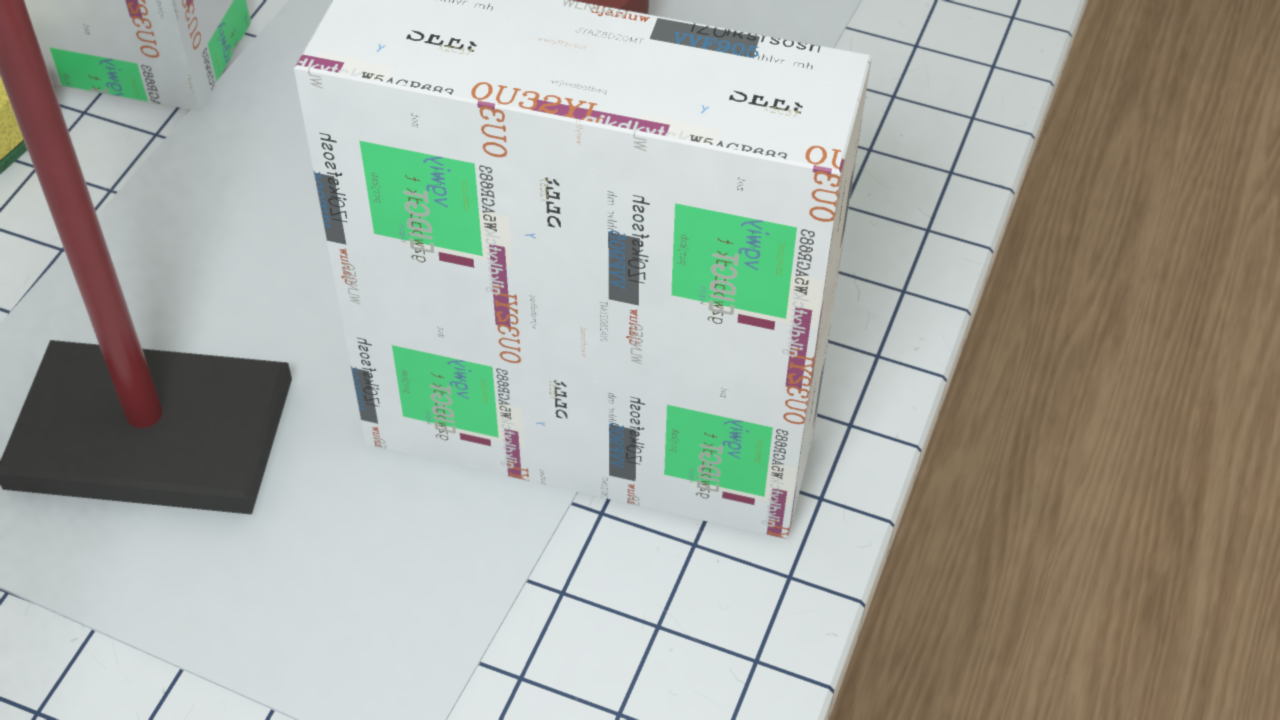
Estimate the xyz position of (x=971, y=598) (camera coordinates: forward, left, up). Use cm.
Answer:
(147.3, -28.0, -20.1)

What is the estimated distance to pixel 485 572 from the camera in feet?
2.16

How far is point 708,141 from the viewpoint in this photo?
51.8 cm

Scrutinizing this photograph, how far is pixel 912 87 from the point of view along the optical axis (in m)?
0.83

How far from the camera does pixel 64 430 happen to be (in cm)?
67.7

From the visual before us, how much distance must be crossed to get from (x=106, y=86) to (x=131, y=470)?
9.04 inches

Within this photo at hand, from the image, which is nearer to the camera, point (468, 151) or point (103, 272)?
point (468, 151)

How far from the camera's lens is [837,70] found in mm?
538

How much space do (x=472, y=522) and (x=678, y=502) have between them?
0.261ft

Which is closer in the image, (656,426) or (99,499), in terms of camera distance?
(656,426)

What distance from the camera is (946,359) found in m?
0.73

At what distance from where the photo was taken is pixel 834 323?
0.74 meters

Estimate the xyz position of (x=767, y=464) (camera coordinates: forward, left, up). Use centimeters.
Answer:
(63.3, -4.6, -3.8)

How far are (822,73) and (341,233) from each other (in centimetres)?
17.3

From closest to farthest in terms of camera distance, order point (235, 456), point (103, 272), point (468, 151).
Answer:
1. point (468, 151)
2. point (103, 272)
3. point (235, 456)

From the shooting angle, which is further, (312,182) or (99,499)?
(312,182)

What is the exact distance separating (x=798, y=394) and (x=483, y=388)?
0.396 feet

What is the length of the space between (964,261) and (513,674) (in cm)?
27.6

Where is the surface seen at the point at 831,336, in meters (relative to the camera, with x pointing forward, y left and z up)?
(0.733, -0.080, 0.010)

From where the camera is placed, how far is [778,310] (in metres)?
0.57

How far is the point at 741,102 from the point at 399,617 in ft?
0.79

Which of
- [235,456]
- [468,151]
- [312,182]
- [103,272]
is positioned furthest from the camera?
[312,182]

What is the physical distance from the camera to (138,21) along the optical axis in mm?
773
